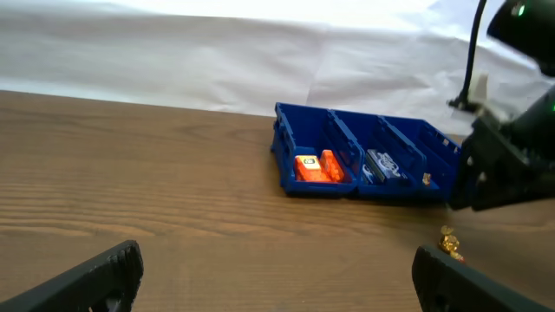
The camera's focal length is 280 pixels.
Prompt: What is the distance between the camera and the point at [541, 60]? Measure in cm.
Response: 22.9

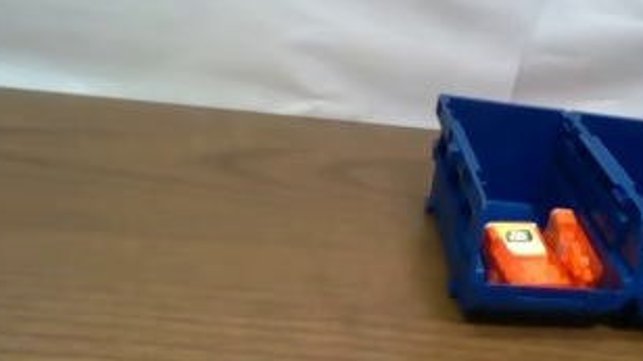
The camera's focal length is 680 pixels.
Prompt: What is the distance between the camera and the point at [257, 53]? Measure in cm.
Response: 59.6

